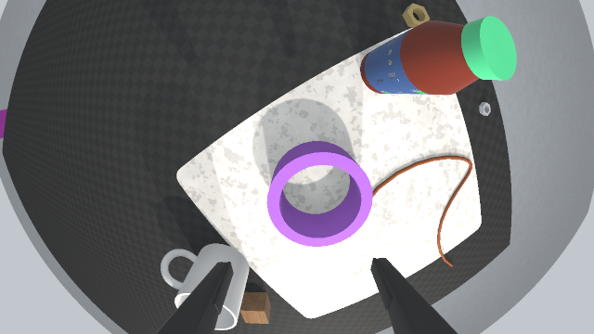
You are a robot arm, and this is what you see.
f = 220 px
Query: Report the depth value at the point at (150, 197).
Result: 24.6 centimeters
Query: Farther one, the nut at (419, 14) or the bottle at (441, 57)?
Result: the nut
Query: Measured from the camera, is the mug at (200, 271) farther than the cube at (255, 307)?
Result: no
